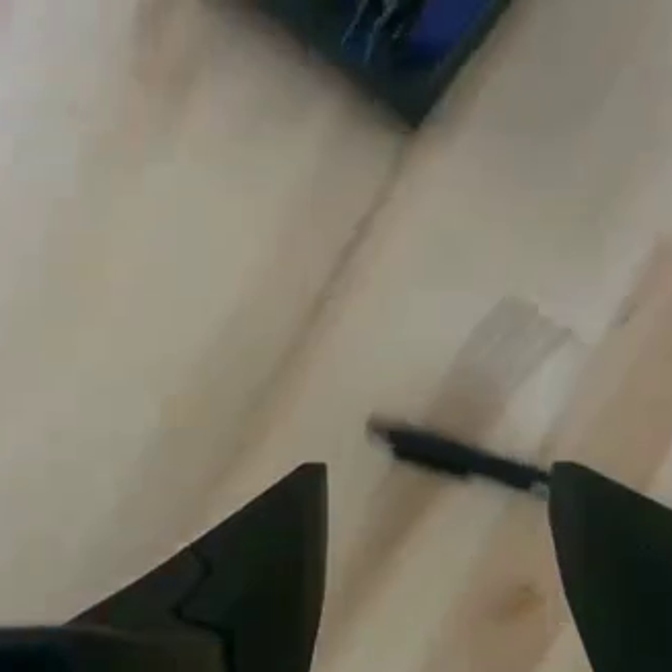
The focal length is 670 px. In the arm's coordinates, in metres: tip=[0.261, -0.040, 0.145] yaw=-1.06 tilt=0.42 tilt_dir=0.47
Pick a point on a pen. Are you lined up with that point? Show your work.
Pen: pixel (461, 457)
Spot straight below the gripper: (399, 452)
Error right in the picture ~ 0.024 m
Error up in the picture ~ -0.002 m
Picture right, in the arm's axes = (cos(yaw), sin(yaw)) = (cos(-1.06), sin(-1.06)) = (0.489, -0.872)
Picture up, in the arm's axes = (-sin(yaw), cos(yaw)) = (0.872, 0.489)
Move = error right * picture right + error up * picture up = 0.024 * (0.489, -0.872) + (-0.002) * (0.872, 0.489) = (0.010, -0.022) m
Goal = tip + move = (0.261, -0.040) + (0.010, -0.022) = (0.271, -0.062) m
Length of the move = sqrt(0.010**2 + (-0.022)**2) = 0.024 m
Lined up (within 0.02 m)? 0.024 >= 0.02, so no
